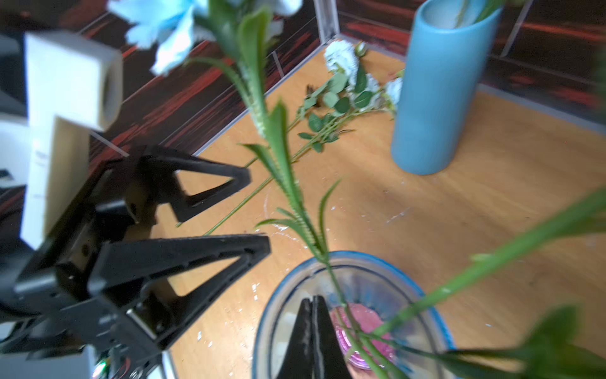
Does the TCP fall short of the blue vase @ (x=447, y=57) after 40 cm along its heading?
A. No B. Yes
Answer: A
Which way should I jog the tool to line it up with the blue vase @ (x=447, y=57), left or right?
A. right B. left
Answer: A
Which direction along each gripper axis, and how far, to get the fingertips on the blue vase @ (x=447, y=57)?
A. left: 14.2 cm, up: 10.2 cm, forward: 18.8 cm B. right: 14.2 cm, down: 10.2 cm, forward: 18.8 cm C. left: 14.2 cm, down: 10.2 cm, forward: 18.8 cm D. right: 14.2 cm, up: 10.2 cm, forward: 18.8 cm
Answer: D
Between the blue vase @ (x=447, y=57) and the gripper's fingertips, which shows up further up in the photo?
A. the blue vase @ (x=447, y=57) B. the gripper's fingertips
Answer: A
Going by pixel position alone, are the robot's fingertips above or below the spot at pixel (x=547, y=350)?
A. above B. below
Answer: A
